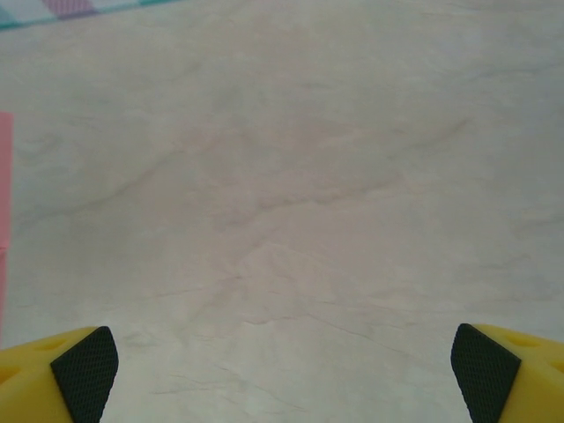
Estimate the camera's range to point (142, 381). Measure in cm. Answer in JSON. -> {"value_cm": 36.5}
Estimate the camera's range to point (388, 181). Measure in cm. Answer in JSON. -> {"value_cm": 36.7}
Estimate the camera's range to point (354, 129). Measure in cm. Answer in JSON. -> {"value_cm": 39.6}
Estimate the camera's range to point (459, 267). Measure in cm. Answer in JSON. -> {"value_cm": 32.4}
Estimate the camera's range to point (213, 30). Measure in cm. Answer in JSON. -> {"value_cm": 49.9}
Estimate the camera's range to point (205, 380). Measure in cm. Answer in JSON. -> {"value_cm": 34.9}
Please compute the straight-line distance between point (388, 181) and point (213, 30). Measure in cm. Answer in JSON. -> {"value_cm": 34.0}
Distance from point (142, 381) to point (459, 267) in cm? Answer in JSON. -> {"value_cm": 34.2}
